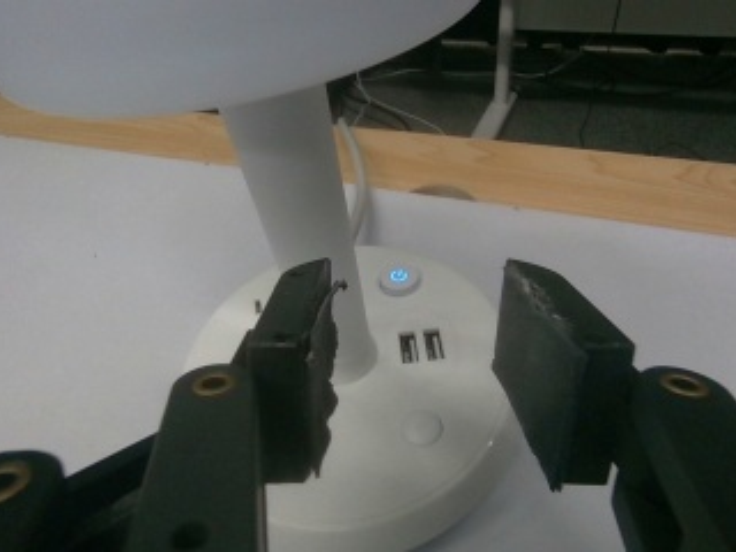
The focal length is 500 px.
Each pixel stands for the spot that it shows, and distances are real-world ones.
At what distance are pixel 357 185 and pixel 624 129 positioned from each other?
147.8cm

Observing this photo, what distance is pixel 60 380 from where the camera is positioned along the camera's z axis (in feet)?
0.710

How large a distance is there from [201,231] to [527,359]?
0.234m

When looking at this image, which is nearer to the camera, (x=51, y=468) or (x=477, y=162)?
(x=51, y=468)

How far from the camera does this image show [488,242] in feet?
0.821

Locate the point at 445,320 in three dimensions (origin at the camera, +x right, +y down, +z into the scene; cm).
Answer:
(2.8, 1.6, 18.0)

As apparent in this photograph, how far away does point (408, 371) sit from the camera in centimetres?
16.5

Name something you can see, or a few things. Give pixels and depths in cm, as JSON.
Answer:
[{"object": "lamp", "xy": [364, 435], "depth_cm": 15.1}]

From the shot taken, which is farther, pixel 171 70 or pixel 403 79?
pixel 403 79

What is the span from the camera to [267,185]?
0.113 metres

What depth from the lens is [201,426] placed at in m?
0.061

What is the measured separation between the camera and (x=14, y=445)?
0.642 feet

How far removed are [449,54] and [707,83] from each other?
0.874m

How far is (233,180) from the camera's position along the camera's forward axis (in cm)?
31.7

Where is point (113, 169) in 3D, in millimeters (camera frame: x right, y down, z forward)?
(-176, -74, 344)

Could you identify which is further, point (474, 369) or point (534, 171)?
point (534, 171)

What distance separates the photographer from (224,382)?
0.231 ft

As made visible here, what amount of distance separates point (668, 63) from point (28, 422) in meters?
2.129
